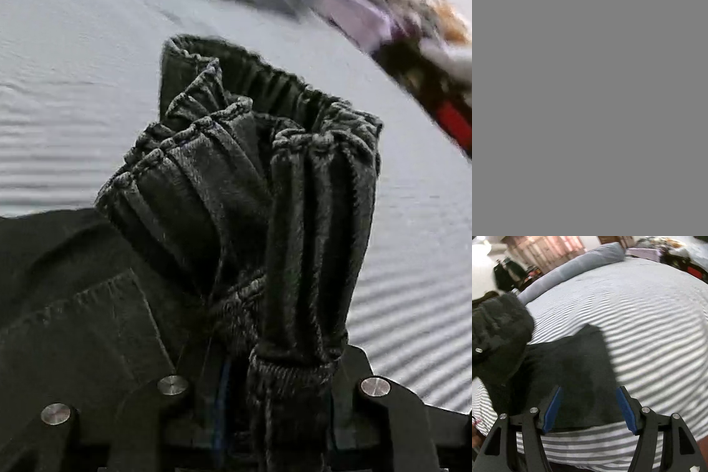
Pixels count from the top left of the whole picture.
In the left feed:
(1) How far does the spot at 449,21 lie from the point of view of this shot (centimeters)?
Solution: 156.2 cm.
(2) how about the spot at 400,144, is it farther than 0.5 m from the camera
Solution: Yes.
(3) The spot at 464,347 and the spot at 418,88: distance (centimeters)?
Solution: 175.7 cm.
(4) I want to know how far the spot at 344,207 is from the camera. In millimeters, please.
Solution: 72 mm.
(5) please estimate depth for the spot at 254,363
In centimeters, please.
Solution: 7.8 cm.
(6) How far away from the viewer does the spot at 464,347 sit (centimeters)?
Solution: 33.0 cm.
